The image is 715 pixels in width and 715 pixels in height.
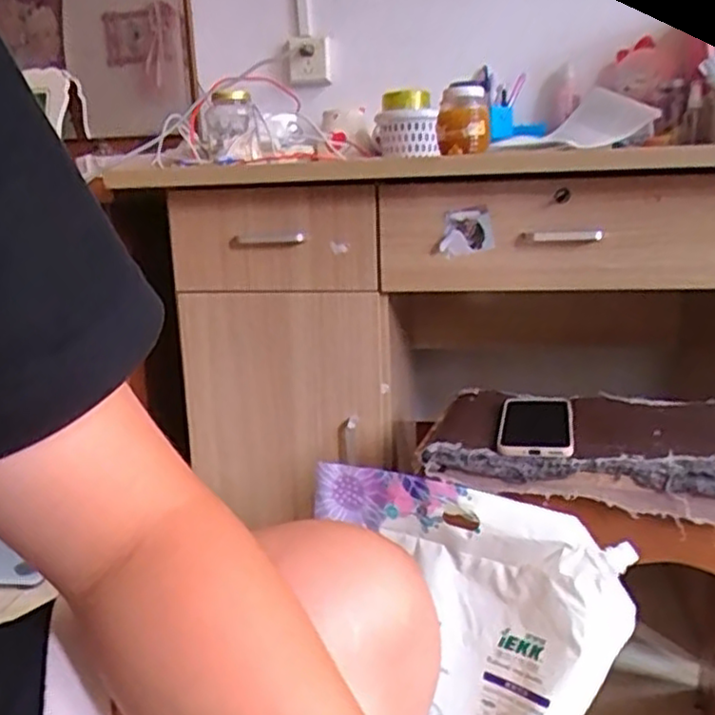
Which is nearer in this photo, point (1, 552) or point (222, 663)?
point (222, 663)

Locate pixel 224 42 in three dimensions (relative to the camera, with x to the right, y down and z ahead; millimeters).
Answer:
(-272, -646, 1447)

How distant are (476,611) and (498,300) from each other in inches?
26.18

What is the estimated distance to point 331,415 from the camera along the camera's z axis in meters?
1.033

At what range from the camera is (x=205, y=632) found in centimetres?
27.7

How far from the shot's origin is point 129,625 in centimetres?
28.4

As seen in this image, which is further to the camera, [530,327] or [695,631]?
[530,327]

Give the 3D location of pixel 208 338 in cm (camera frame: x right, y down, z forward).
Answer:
(-22.4, -2.9, 106.3)

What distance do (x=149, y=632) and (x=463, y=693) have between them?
498 millimetres

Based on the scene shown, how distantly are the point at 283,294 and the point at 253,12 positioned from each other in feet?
2.417

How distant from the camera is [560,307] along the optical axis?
1.089 metres

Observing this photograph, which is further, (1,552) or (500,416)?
(1,552)

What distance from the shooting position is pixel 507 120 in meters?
1.298

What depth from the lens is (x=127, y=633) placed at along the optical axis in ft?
0.934

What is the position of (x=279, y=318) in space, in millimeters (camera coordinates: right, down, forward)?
(-112, -56, 1011)

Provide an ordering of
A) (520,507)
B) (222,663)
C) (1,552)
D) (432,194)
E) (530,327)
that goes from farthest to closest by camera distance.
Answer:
1. (1,552)
2. (530,327)
3. (432,194)
4. (520,507)
5. (222,663)

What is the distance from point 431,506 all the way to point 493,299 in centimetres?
61.5

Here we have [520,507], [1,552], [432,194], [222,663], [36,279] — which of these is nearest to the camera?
[36,279]

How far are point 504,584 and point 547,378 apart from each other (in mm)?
737

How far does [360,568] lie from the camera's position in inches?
14.44

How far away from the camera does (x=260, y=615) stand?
28.7 cm

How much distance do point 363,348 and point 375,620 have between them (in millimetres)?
665

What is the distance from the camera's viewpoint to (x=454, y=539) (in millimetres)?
720
